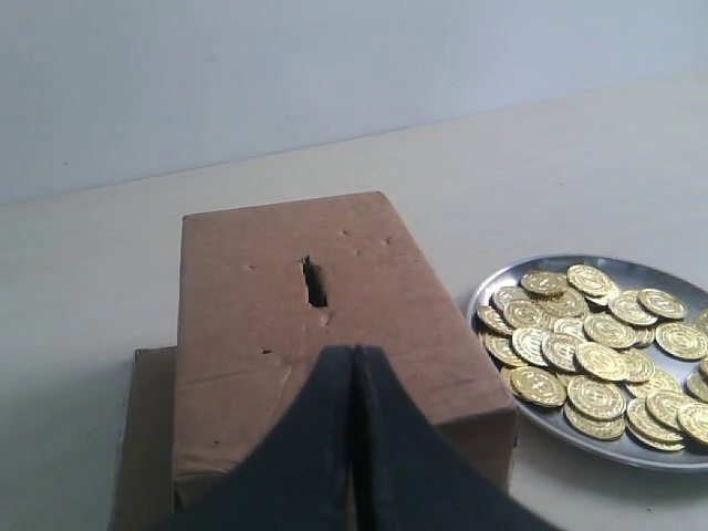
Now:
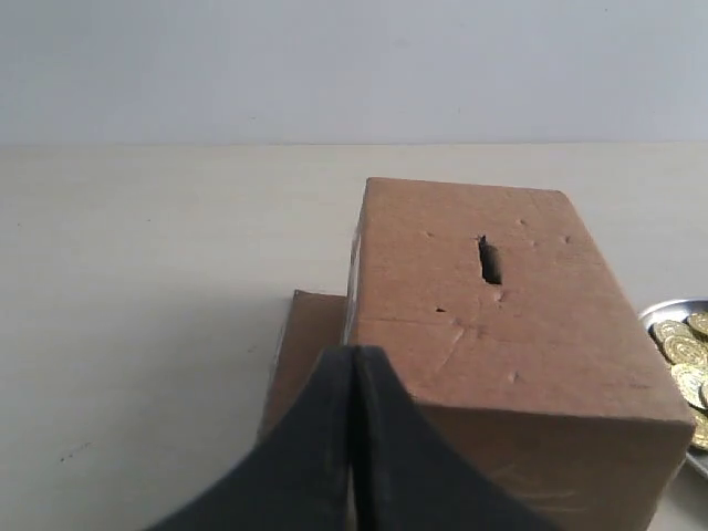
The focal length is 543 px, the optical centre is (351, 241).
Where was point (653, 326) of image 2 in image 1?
[492, 297]
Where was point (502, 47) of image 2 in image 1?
[313, 49]
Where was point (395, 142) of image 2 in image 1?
[230, 160]
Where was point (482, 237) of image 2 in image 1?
[306, 257]
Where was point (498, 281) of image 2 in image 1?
[324, 303]
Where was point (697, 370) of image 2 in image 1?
[535, 329]
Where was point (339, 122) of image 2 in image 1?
[163, 151]
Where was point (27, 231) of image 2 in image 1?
out of view
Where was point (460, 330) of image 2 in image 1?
[288, 368]
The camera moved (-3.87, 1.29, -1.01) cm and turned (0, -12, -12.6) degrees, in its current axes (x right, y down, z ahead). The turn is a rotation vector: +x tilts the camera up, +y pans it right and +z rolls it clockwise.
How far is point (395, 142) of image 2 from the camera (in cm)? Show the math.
Match in image 1: (230, 160)
Lens distortion: small
Without the rotation = (230, 160) rotated by (0, 12, 12.6) degrees = (365, 150)
Shift in x = 365 − 395 = -30 px
Pixels from centre = 365 − 351 = 14 px
Depth = (focal length × move right − pixels from centre × move ahead) / shift = (543 × (-3.87) − 14 × (-1.01)) / (-30) = (-2101.41 − (-14.14)) / (-30) = -2087.27 / (-30) = 69.6 cm
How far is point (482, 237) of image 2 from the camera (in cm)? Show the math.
Match in image 1: (306, 257)
Lens distortion: small
Without the rotation = (306, 257) rotated by (0, 12, 12.6) degrees = (417, 259)
Shift in x = 417 − 482 = -65 px
Pixels from centre = 417 − 351 = 66 px
Depth = (focal length × move right − pixels from centre × move ahead) / shift = (543 × (-3.87) − 66 × (-1.01)) / (-65) = (-2101.41 − (-66.66)) / (-65) = -2034.75 / (-65) = 31.3 cm
